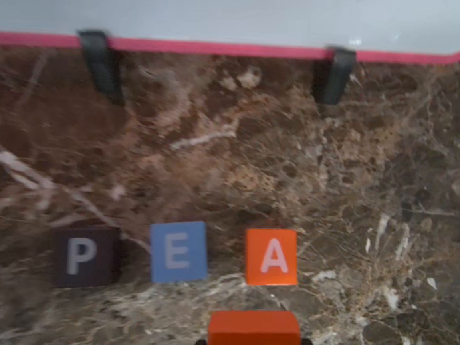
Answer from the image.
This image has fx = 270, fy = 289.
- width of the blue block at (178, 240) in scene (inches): 1.2
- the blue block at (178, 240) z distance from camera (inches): 5.9
